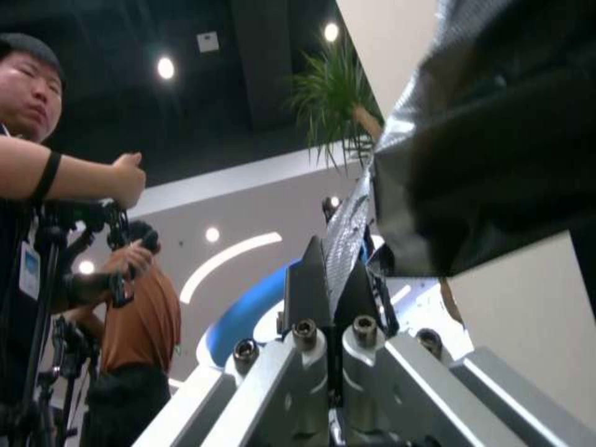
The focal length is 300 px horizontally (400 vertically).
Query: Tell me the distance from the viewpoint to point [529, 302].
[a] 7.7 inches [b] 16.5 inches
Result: [b]
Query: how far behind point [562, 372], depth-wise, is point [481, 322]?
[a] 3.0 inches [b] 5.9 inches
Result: [b]
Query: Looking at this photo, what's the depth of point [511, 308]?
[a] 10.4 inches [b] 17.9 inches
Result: [b]
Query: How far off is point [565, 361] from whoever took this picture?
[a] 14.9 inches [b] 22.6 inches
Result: [a]
